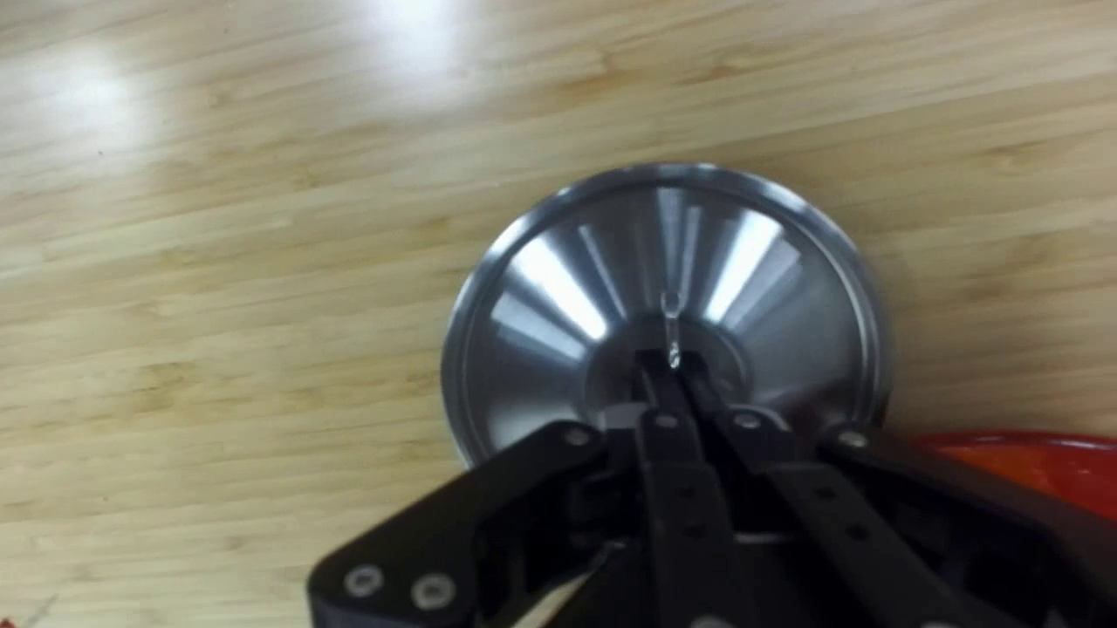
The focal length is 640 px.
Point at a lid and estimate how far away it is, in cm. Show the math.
Pixel: (641, 262)
Edges: (450, 325), (870, 285)
Apparent span = sqrt((870 - 450)**2 + (325 - 285)**2) = 422 px
True span ~ 11.5 cm
Depth = focal length * true span / apparent span = 640 * 11.5 / 422 = 17.4 cm
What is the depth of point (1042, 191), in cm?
17.2
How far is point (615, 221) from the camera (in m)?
0.171
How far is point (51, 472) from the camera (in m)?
0.250
